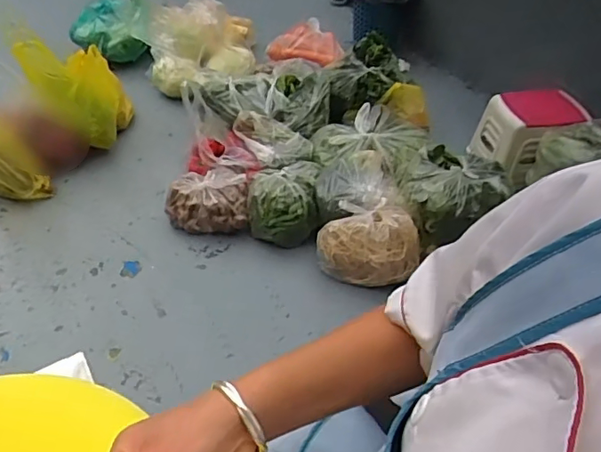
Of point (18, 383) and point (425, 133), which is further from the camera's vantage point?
point (425, 133)

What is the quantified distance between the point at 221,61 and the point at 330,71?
448 mm

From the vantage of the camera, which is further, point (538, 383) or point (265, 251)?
point (265, 251)

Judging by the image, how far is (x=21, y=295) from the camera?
1.394m

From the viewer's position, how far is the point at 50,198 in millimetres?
1652

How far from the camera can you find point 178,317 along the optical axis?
4.548 ft

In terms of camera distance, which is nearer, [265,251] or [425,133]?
[265,251]

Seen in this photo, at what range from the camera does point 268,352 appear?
1.346 metres

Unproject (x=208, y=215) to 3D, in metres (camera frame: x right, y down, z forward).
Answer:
(-0.272, -0.030, 1.564)

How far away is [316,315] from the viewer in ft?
4.602

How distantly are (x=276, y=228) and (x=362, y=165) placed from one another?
32.4 centimetres

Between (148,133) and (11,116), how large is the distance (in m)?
0.494

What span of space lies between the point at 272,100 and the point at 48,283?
914 mm

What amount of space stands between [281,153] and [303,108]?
0.258 metres

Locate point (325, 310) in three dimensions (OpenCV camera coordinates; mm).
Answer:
(68, 224, 1413)

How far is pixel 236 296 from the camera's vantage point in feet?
4.705

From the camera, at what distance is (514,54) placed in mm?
1830

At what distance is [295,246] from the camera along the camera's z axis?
5.177 feet

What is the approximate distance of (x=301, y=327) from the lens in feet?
4.526

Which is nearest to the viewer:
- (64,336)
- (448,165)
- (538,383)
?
(538,383)

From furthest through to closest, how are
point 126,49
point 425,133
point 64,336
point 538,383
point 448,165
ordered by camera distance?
point 126,49 → point 425,133 → point 448,165 → point 64,336 → point 538,383

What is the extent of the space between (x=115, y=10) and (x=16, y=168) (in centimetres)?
86.0

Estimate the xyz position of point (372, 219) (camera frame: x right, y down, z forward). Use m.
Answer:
(0.193, -0.018, 1.407)
